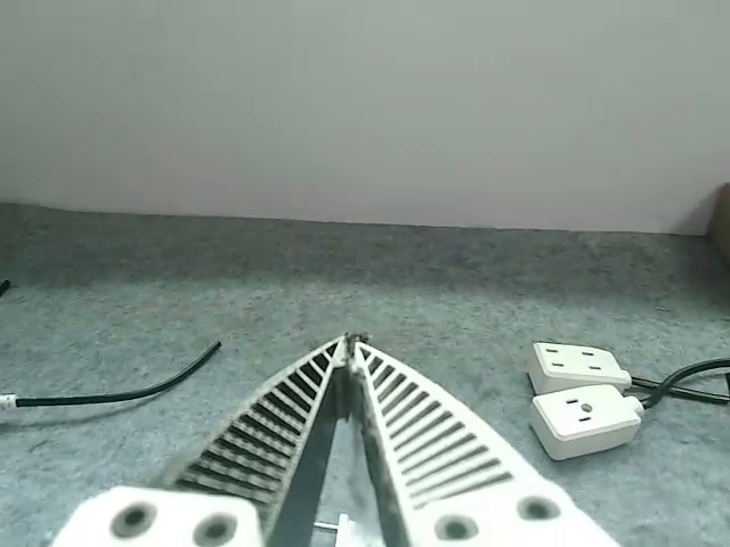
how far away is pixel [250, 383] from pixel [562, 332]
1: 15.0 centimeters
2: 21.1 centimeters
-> 2: 21.1 centimeters
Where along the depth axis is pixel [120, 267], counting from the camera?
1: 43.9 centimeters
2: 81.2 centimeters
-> 1: 43.9 centimeters
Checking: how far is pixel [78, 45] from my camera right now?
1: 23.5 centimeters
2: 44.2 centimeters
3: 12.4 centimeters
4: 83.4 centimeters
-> 2: 44.2 centimeters
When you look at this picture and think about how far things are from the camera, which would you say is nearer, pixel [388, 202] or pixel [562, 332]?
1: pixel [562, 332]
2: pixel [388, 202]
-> 1: pixel [562, 332]
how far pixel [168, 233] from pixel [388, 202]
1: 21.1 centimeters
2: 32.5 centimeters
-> 1: 21.1 centimeters
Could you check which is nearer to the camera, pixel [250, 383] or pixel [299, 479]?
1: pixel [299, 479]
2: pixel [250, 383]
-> 1: pixel [299, 479]
